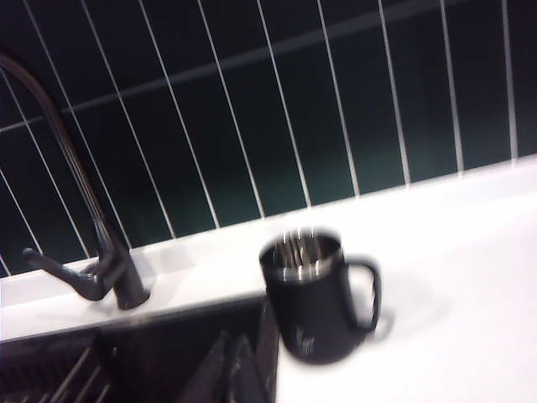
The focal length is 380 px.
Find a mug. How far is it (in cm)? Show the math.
Pixel: (315, 305)
Edge pixels: (304, 229), (347, 355)
Apparent size = sqrt((347 - 304)**2 + (355 - 229)**2) = 133 px
Real size ~ 13.1 cm
Depth = focal length * real size / apparent size = 380 * 13.1 / 133 = 37.4 cm
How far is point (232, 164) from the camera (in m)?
0.588
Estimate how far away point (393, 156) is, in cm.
57.1
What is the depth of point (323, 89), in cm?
54.2
